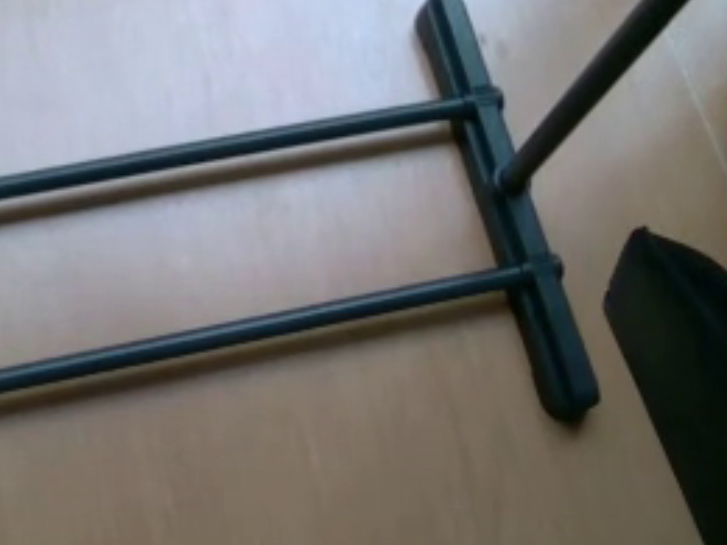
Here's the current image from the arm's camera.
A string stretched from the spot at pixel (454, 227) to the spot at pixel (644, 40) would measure 27 centimetres.
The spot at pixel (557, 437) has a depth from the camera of 79 centimetres.
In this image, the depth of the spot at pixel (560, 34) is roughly 93 centimetres.
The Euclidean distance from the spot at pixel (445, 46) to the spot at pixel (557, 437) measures 36 centimetres.
